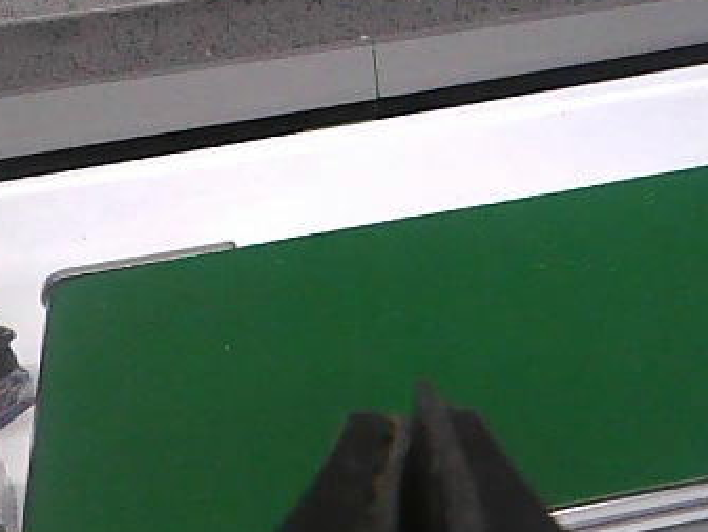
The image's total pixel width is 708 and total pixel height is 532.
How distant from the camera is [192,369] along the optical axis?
0.385m

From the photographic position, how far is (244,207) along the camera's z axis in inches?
21.92

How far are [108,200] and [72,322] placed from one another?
0.175 meters

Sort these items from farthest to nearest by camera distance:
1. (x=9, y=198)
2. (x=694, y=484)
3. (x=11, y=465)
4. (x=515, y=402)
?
(x=9, y=198) → (x=11, y=465) → (x=515, y=402) → (x=694, y=484)

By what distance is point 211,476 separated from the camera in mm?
350

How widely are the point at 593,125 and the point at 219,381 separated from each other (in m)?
0.297

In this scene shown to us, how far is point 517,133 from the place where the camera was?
580mm

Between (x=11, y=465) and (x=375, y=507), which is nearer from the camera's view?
(x=375, y=507)

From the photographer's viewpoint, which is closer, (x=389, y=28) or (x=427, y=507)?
(x=427, y=507)

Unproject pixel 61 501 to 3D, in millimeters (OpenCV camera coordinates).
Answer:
(-96, 77, 349)

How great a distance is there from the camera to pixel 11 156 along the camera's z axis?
1.943ft

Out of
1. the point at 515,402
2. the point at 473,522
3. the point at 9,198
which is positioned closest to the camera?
the point at 473,522

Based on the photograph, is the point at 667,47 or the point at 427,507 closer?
the point at 427,507

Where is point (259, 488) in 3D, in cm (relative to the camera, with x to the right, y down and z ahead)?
(-3.1, 7.3, 34.4)

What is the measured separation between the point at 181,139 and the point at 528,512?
528mm

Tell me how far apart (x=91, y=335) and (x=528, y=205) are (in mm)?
184

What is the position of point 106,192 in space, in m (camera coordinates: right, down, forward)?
(-0.136, -0.041, 0.577)

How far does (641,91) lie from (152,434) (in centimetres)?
36.9

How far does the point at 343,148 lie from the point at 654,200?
213mm

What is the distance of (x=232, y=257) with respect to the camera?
425 millimetres

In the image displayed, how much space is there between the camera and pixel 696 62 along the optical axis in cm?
61.2

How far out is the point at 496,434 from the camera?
0.350 meters

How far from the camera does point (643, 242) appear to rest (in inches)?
16.03
